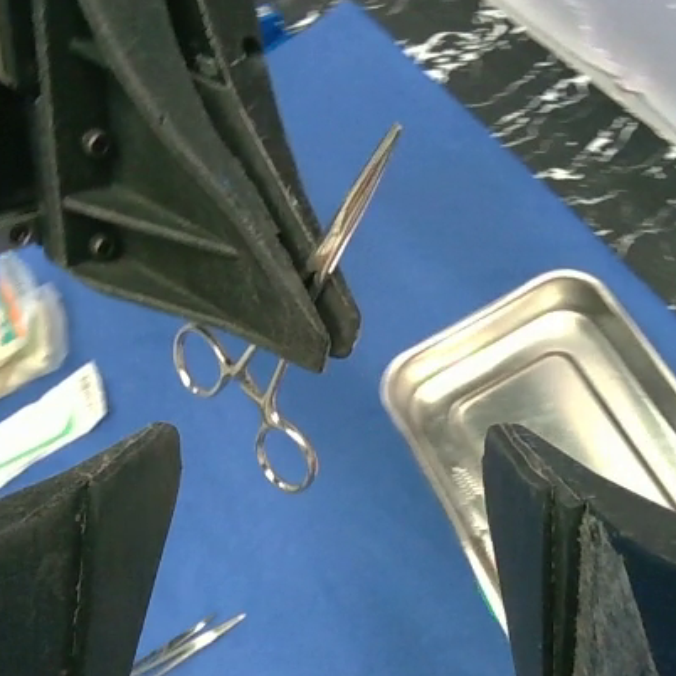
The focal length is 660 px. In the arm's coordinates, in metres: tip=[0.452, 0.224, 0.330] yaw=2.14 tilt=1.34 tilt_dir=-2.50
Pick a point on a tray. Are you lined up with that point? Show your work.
Tray: pixel (550, 360)
Where the gripper would land if lowered vertically: (476, 588)
Gap right in the picture ≈ 0.064 m
Gap up in the picture ≈ 0.148 m
Picture right, in the arm's axes = (cos(yaw), sin(yaw)) = (cos(2.14), sin(2.14)) = (-0.539, 0.842)
Picture up, in the arm's axes = (-sin(yaw), cos(yaw)) = (-0.842, -0.539)
Move = gap right * picture right + gap up * picture up = 0.064 * (-0.539, 0.842) + 0.148 * (-0.842, -0.539) = (-0.159, -0.026) m
New position = tip + move = (0.452, 0.224) + (-0.159, -0.026) = (0.293, 0.198) m
Distance to move = sqrt((-0.159)^2 + (-0.026)^2) = 0.161 m
Lined up (within 0.02 m)? 0.161 >= 0.02, so no
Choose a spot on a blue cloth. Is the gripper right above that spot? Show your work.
Blue cloth: pixel (348, 575)
Where the gripper would land if lowered vertically: (476, 588)
Gap right in the picture ≈ -0.083 m
Gap up in the picture ≈ 0.011 m
Picture right, in the arm's axes = (cos(yaw), sin(yaw)) = (cos(2.14), sin(2.14)) = (-0.539, 0.842)
Picture up, in the arm's axes = (-sin(yaw), cos(yaw)) = (-0.842, -0.539)
Move = gap right * picture right + gap up * picture up = -0.083 * (-0.539, 0.842) + 0.011 * (-0.842, -0.539) = (0.035, -0.076) m
New position = tip + move = (0.452, 0.224) + (0.035, -0.076) = (0.487, 0.148) m
Distance to move = sqrt(0.035^2 + (-0.076)^2) = 0.084 m
Lined up (within 0.02 m)? 0.084 >= 0.02, so no
